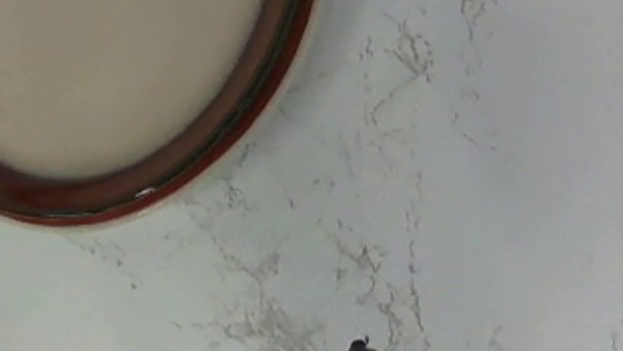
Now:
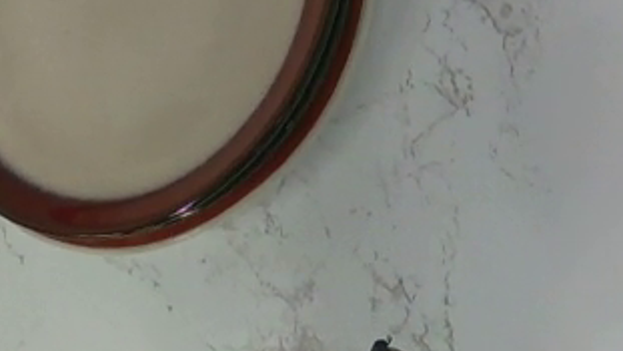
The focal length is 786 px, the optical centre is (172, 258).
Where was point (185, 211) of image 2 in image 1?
[150, 190]
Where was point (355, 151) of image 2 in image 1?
[317, 120]
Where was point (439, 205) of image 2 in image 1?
[402, 172]
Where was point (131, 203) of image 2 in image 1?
[90, 178]
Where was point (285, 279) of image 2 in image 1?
[249, 253]
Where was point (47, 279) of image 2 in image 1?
[8, 262]
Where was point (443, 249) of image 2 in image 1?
[407, 217]
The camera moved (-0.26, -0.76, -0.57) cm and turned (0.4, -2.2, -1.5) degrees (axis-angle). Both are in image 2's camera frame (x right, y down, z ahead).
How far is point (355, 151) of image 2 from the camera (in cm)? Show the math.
In image 1: (317, 120)
Lens distortion: small
Corrected for the turn = (317, 120) rotated by (-0.4, 2.2, 1.5) degrees = (352, 129)
Shift in y = 129 - 151 = -22 px
Pixels from centre = 129 - 258 = -129 px
Depth = (focal length × move down - pixels from centre × move ahead) / shift = (786 × (-0.76) - (-129) × (-0.57)) / (-22) = (-597.36 - 73.53) / (-22) = -670.89 / (-22) = 30.5 cm
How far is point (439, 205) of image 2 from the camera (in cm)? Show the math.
In image 1: (402, 172)
Lens distortion: small
Corrected for the turn = (402, 172) rotated by (-0.4, 2.2, 1.5) degrees = (437, 183)
Shift in y = 183 - 205 = -22 px
Pixels from centre = 183 - 258 = -75 px
Depth = (focal length × move down - pixels from centre × move ahead) / shift = (786 × (-0.76) - (-75) × (-0.57)) / (-22) = (-597.36 - 42.75) / (-22) = -640.11 / (-22) = 29.1 cm
